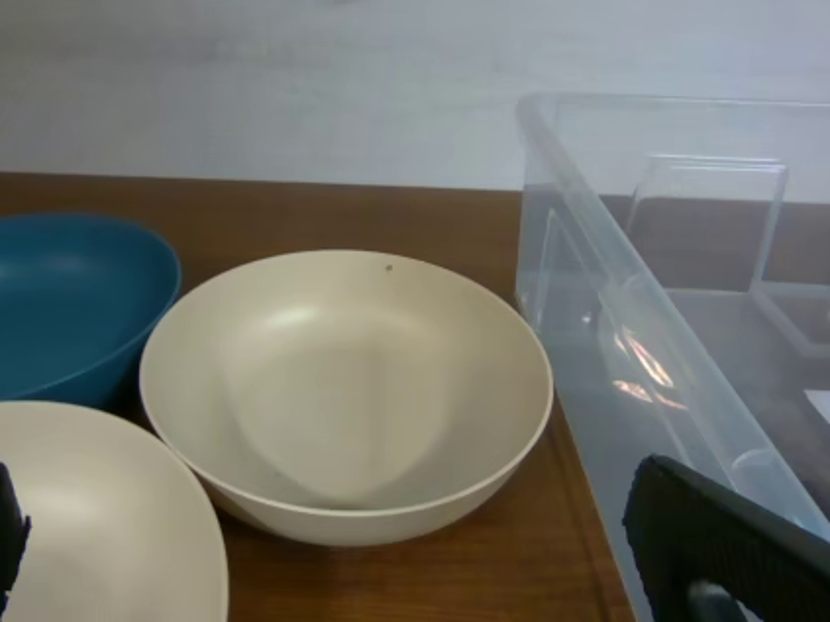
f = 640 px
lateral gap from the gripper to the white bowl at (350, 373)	0.4in to the right
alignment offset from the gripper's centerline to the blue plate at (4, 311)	8.7in to the left, 5.5in down
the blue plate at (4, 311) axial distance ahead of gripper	11.8in
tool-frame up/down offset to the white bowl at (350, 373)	5.8in down
